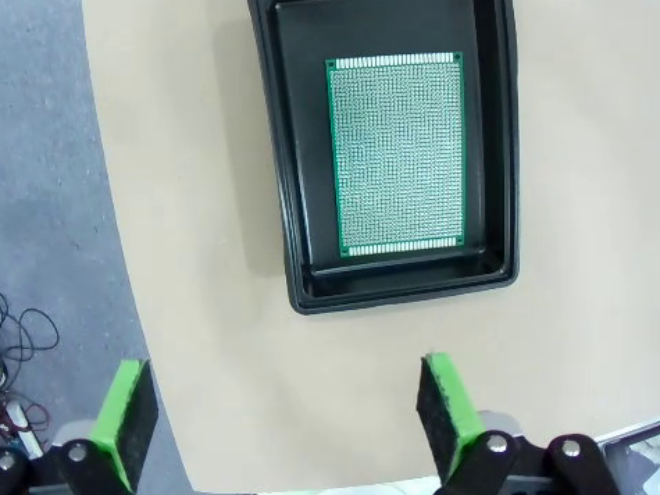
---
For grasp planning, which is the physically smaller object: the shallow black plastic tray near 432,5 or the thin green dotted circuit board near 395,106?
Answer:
thin green dotted circuit board
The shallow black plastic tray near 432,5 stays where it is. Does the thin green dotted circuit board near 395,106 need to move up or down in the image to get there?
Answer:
up
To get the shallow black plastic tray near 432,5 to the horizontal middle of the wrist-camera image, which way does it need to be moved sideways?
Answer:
left
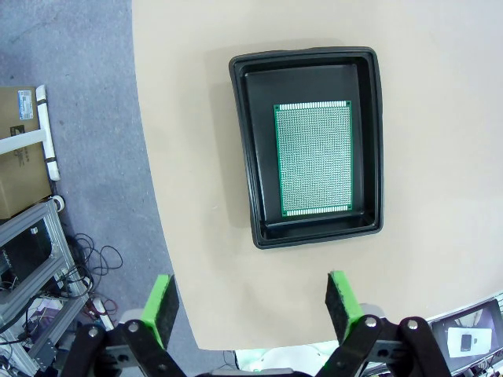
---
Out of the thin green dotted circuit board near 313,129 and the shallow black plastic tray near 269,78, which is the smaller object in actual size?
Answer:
thin green dotted circuit board
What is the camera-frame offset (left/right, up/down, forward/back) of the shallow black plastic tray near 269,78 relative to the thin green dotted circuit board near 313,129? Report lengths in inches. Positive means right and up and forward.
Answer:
-1.8, +1.9, -0.7
